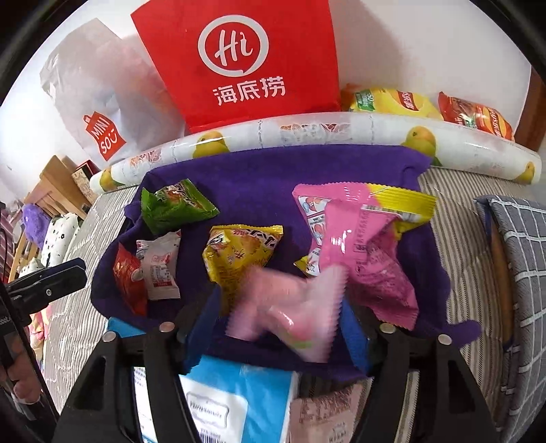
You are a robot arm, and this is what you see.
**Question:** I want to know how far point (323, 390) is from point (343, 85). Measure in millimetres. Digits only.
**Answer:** 397

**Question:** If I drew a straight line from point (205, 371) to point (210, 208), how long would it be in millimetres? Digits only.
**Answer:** 171

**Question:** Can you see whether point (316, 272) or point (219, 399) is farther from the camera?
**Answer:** point (316, 272)

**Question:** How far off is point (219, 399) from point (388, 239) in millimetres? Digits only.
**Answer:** 135

